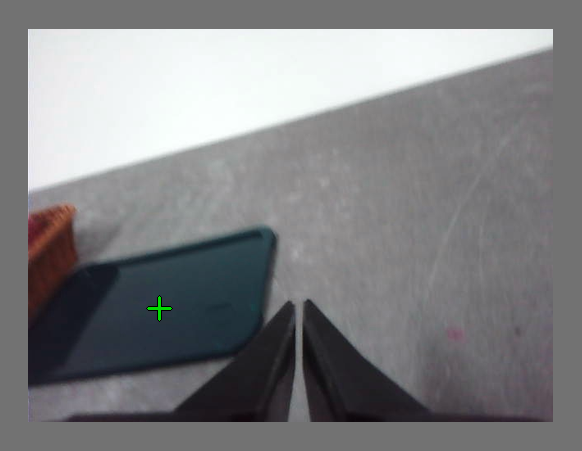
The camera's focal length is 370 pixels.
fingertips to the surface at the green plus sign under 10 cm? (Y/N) N
